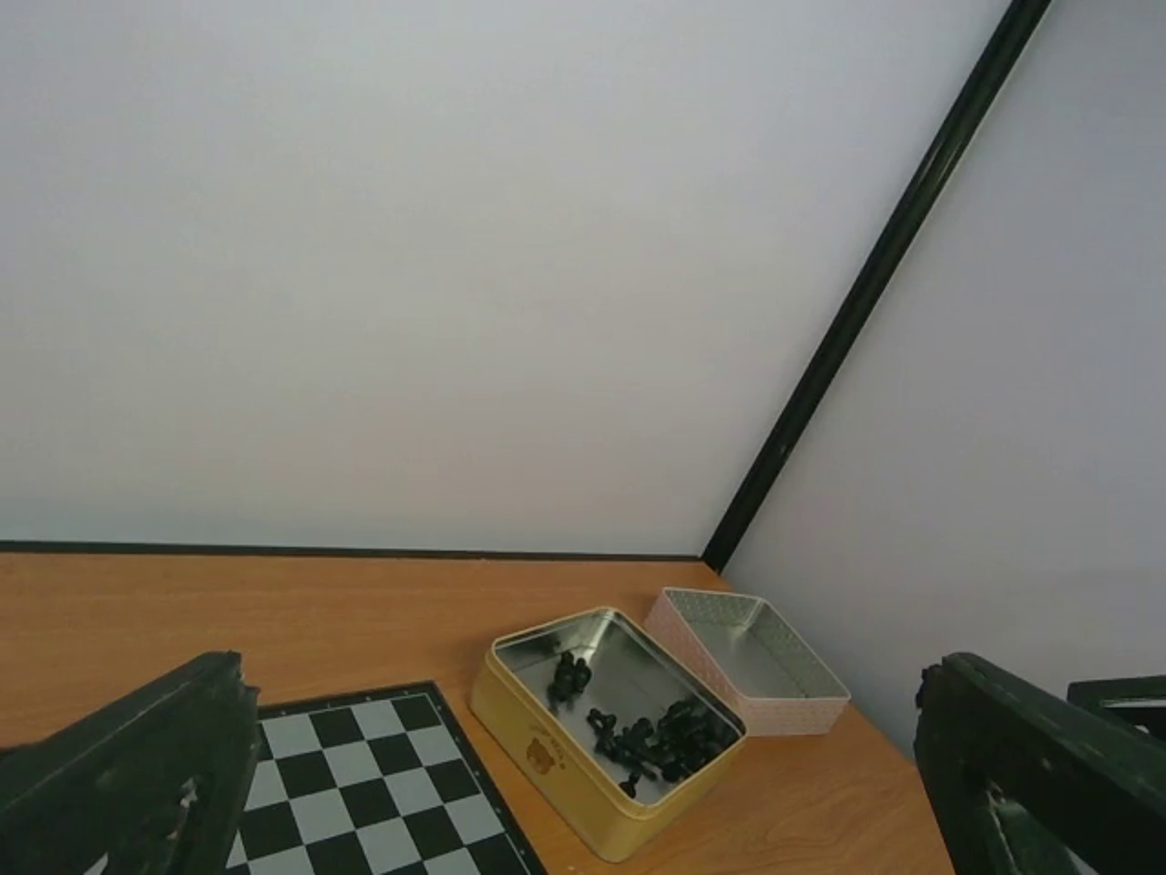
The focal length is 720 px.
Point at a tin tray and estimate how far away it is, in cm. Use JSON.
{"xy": [735, 642], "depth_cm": 87.1}
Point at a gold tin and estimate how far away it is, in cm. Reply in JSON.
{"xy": [638, 679], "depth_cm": 70.0}
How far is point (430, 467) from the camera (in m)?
0.757
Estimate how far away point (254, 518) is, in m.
0.680
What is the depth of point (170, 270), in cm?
53.4
